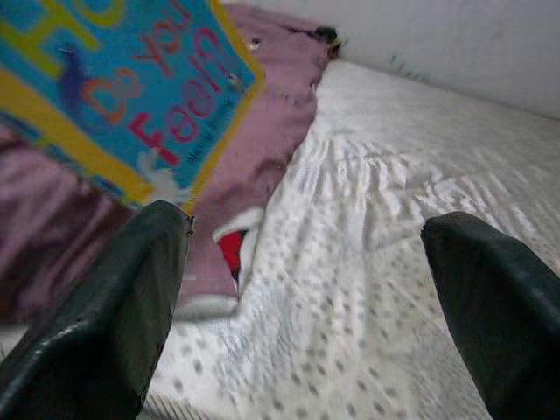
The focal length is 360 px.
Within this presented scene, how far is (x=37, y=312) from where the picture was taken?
254 millimetres

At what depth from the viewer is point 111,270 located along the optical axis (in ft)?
0.210

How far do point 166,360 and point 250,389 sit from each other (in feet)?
0.212

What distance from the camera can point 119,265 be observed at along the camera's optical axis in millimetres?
66

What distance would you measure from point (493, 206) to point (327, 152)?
11.44 inches

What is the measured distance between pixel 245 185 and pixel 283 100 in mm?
366

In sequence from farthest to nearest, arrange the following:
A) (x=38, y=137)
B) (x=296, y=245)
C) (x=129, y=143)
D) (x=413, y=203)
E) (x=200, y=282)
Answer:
(x=413, y=203)
(x=296, y=245)
(x=200, y=282)
(x=129, y=143)
(x=38, y=137)

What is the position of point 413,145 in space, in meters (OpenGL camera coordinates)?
(0.281, 0.128, -0.755)

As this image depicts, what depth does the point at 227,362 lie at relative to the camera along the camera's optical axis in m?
0.270

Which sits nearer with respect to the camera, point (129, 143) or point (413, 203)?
point (129, 143)

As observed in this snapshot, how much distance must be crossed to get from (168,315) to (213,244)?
255mm

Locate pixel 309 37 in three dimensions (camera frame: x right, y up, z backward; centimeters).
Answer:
(10.2, 58.5, -123.8)

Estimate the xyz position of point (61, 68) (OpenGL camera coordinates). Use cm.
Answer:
(-11.4, 7.2, -18.8)

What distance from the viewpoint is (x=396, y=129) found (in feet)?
2.673

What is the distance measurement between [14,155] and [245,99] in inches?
7.21

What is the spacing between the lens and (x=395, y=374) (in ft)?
0.957

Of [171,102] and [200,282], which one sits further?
[200,282]

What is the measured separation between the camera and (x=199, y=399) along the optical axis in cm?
24.4

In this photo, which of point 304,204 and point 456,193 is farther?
point 456,193

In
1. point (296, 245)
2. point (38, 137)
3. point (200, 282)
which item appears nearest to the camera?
point (38, 137)

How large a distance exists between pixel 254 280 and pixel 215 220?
0.074 m

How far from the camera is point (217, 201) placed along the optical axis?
38.8cm

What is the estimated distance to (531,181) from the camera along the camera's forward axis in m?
0.739
